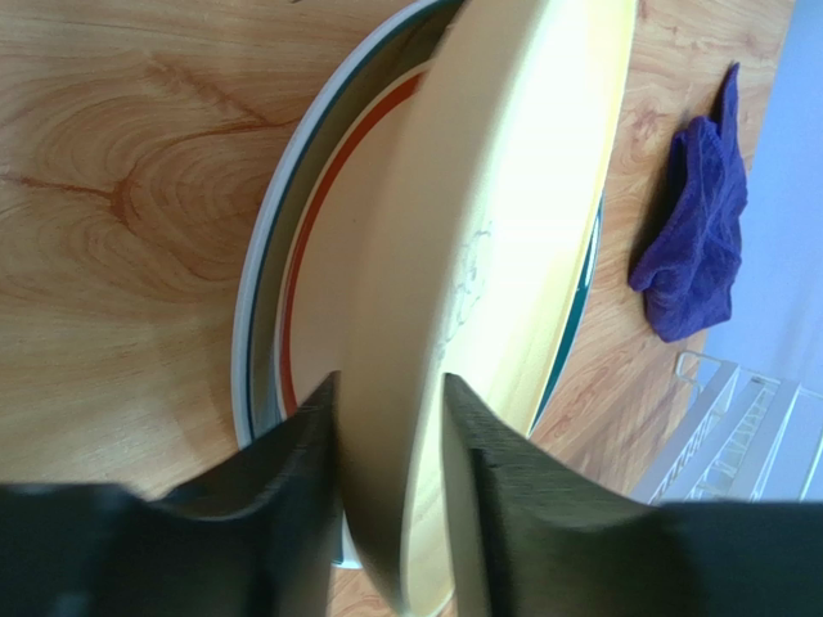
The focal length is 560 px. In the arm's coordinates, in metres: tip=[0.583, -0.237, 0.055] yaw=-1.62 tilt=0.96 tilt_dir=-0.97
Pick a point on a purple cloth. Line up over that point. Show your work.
Purple cloth: at (688, 266)
Going straight down, the gripper lands at: (303, 343)
Error right in the picture ≈ 0.298 m
Error up in the picture ≈ -0.028 m, after correcting for the viewing angle (in raw pixels, the point is above the landing spot)
Picture right, in the arm's axes = (cos(yaw), sin(yaw)) = (cos(-1.62), sin(-1.62)) = (-0.049, -0.999)
Picture up, in the arm's axes = (-sin(yaw), cos(yaw)) = (0.999, -0.049)
Move = error right × picture right + error up × picture up = 0.298 × (-0.049, -0.999) + (-0.028) × (0.999, -0.049) = (-0.043, -0.296) m
Goal = tip + move = (0.583, -0.237) + (-0.043, -0.296) = (0.540, -0.533) m
Length of the move = √((-0.043)² + (-0.296)²) = 0.299 m
Lined up before moving (within 0.02 m)? 0.299 ≥ 0.02, so no
